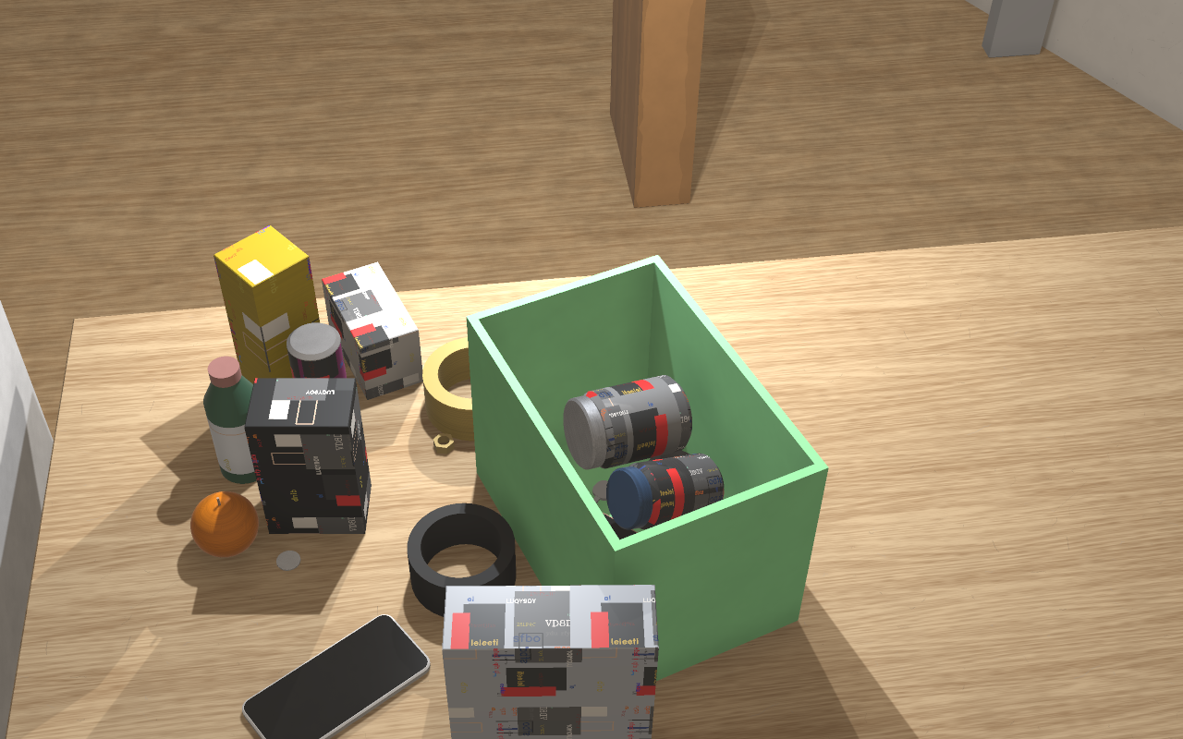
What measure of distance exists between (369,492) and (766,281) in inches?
21.43

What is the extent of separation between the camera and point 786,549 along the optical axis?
4.116 ft

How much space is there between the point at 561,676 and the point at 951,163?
7.818ft

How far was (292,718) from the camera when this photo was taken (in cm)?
126.4

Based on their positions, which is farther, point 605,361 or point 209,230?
point 209,230

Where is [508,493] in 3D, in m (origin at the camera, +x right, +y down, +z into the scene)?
(-0.080, 0.120, 1.383)

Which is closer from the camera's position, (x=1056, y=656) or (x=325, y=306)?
(x=1056, y=656)

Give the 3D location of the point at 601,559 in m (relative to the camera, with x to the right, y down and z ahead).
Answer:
(0.008, 0.155, 1.174)

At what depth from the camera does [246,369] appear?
1504mm

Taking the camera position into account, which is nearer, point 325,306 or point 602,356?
point 602,356

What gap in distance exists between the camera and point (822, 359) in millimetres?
1599

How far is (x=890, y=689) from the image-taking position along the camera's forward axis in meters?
1.302

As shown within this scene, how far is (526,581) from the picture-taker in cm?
138.1

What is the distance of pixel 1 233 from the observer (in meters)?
3.018

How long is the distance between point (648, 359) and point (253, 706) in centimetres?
51.2

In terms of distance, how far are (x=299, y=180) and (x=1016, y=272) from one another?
1872 millimetres

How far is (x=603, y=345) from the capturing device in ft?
4.667
